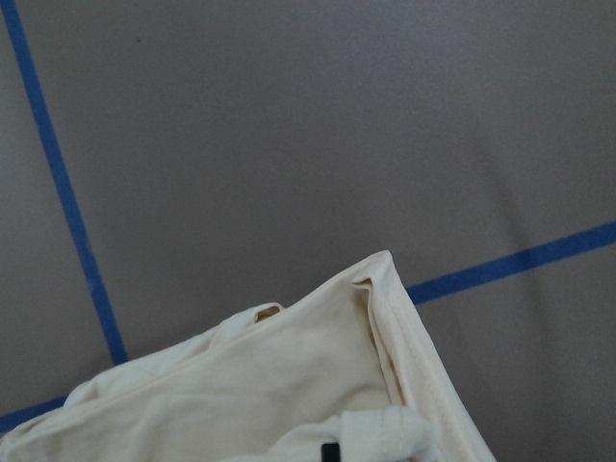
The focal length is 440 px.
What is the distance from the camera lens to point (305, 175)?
0.24 meters

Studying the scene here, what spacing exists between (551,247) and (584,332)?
4.4cm

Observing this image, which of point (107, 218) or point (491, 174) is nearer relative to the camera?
point (491, 174)

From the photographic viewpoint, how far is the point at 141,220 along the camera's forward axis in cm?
25.7

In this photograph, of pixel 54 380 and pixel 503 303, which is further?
pixel 54 380

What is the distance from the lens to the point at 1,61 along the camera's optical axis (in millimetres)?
274

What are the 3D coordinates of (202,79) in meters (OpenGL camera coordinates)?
(-0.060, 0.085, -0.251)

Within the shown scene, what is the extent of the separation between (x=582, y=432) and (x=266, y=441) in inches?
6.18

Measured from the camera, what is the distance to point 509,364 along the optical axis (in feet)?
0.73

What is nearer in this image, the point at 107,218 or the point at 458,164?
the point at 458,164

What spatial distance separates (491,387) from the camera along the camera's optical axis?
8.78 inches

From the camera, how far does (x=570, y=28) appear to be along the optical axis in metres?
0.22

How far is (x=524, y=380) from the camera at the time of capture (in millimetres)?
221

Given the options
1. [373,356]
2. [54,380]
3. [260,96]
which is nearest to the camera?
[373,356]

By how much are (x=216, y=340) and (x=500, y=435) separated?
152 mm

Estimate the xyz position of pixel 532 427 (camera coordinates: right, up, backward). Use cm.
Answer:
(11.1, -9.8, -22.0)

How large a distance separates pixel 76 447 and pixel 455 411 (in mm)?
198

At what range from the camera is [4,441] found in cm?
24.8

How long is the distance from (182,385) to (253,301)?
0.185ft

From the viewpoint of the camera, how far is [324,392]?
0.23 m

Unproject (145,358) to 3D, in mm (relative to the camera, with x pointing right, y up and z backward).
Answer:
(-88, -70, -240)

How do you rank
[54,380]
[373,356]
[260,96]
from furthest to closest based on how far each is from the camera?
[54,380]
[260,96]
[373,356]

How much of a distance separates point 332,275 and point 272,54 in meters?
0.12
